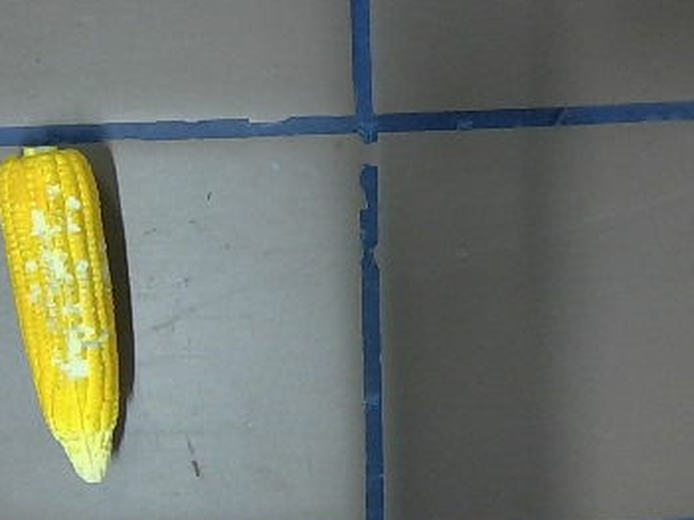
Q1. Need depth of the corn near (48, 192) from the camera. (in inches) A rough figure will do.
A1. 18 in

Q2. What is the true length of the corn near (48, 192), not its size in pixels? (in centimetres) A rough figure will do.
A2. 18 cm

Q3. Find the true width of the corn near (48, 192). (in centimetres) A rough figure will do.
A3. 5 cm

